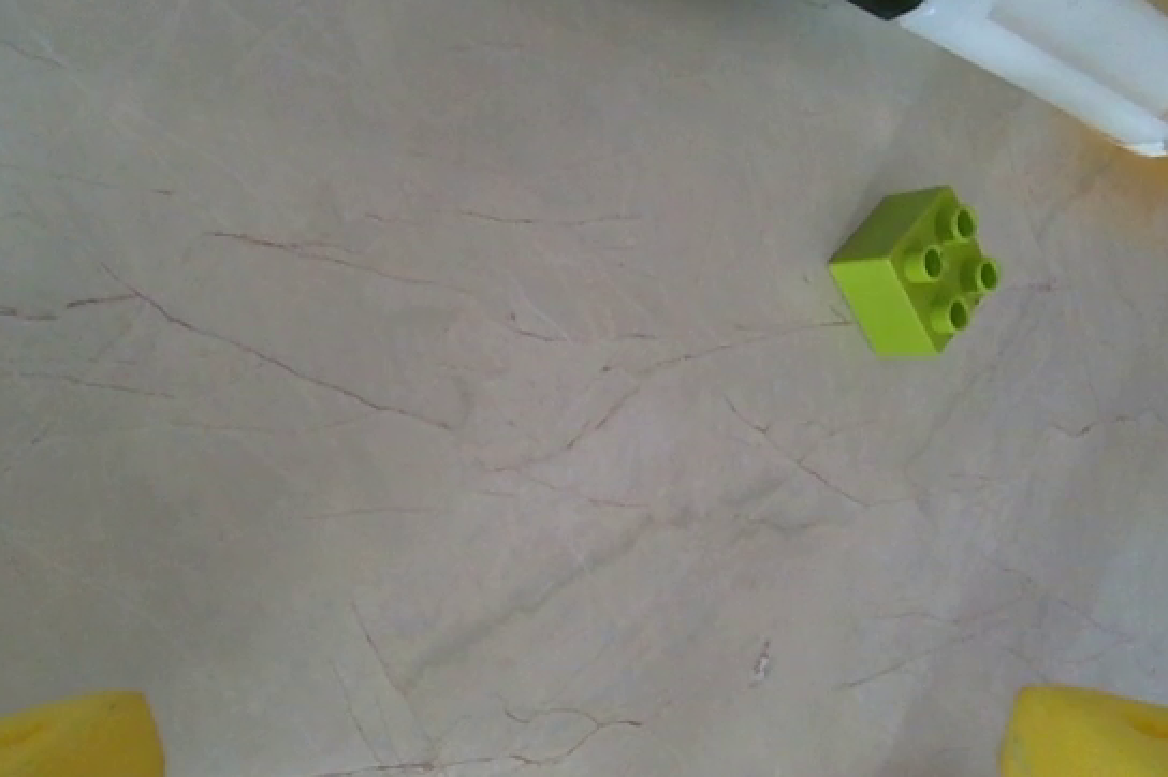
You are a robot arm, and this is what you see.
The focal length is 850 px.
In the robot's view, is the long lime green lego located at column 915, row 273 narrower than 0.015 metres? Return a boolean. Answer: False
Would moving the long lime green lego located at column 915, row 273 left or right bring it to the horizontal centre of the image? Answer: Left
